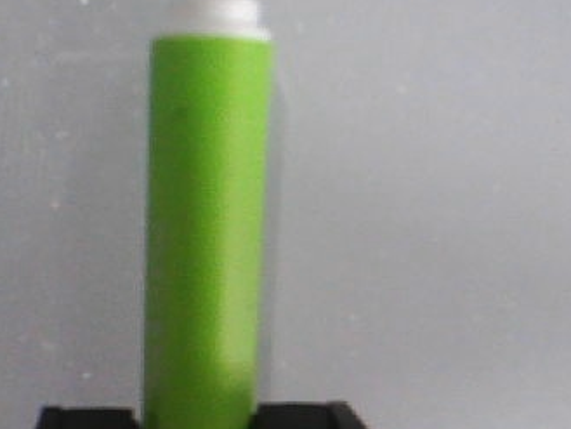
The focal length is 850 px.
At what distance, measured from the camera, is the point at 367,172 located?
0.437ft

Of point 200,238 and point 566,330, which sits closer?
point 200,238

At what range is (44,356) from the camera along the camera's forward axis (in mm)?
132

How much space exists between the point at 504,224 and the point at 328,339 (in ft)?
0.105

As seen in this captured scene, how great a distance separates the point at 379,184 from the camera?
13.4 centimetres

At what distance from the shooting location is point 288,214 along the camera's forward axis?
0.132 m

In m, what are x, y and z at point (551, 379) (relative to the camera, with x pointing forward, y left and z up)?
(0.142, -0.042, -0.026)

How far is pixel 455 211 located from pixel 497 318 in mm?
19

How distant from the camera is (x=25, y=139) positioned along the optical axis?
4.97 inches

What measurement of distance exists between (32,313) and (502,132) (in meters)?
0.077

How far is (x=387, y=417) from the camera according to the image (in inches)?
5.50

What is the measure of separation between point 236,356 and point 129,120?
0.043m

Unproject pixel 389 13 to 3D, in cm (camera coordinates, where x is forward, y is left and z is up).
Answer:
(13.0, -1.5, 3.0)

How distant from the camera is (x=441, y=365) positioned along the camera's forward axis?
0.139 m

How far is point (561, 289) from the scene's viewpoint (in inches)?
5.49

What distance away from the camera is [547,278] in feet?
0.456

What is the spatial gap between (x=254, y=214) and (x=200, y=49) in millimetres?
21

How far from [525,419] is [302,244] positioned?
46 millimetres

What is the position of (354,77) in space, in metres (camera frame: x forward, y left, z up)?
(0.131, -0.010, 0.020)

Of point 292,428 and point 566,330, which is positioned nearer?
point 292,428

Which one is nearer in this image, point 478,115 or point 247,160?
point 247,160
